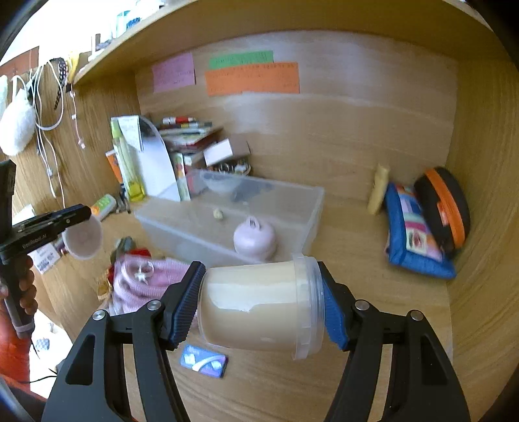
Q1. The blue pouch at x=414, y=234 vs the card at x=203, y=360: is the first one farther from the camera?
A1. yes

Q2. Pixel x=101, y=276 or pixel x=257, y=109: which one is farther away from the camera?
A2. pixel x=257, y=109

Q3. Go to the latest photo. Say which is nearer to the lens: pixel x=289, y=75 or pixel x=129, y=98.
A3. Pixel x=289, y=75, by the look of it.

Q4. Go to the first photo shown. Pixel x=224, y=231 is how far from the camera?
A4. Maybe 34.4 cm.

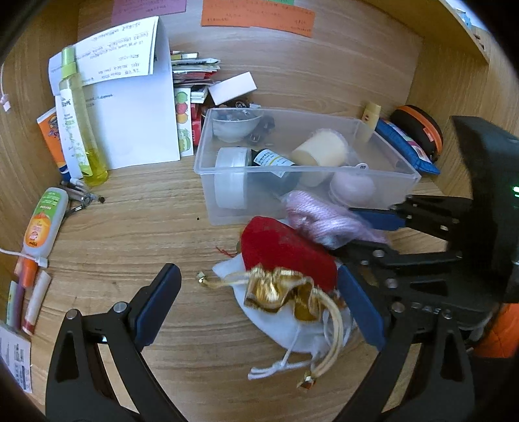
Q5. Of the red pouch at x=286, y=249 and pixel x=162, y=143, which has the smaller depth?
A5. The red pouch at x=286, y=249 is nearer.

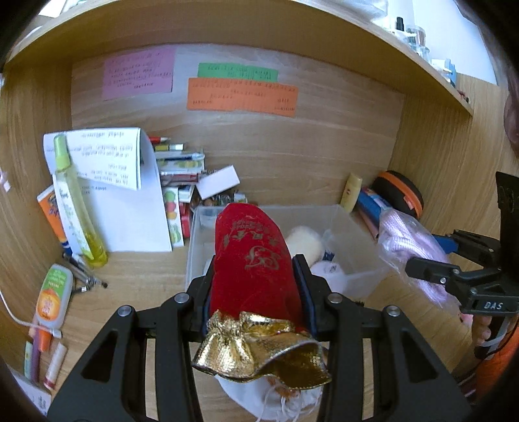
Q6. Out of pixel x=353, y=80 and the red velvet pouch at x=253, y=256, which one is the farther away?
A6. Pixel x=353, y=80, I'd say.

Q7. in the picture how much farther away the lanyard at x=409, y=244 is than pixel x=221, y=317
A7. Depth difference is 6.8 cm.

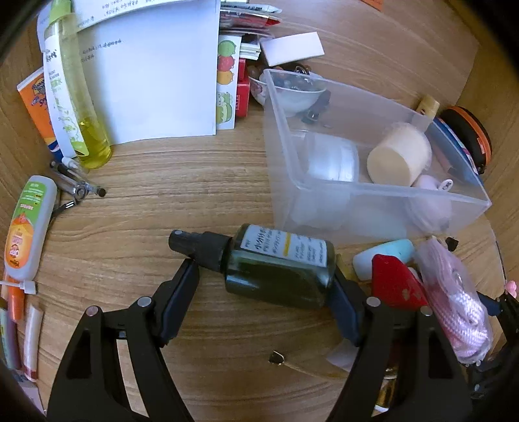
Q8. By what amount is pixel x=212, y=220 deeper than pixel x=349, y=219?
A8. Just about 3.8 cm.

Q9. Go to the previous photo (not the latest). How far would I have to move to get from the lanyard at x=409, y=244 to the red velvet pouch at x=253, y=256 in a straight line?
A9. About 13.2 cm, straight-line.

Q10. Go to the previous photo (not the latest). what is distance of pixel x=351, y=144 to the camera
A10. About 42.5 cm from the camera.

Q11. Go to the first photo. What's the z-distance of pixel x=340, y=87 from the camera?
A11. I'd say 28.1 cm.

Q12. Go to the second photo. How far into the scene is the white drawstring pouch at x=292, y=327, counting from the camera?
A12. Roughly 11.0 cm.

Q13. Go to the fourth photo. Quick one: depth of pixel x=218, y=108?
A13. Around 19.0 cm.

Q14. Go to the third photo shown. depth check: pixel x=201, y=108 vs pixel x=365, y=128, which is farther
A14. Pixel x=365, y=128 is further away.

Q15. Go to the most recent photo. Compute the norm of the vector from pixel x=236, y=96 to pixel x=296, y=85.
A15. Close to 6.6 cm.

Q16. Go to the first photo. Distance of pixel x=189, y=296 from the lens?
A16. Approximately 8.8 cm.

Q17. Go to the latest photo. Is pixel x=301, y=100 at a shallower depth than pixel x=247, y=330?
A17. no

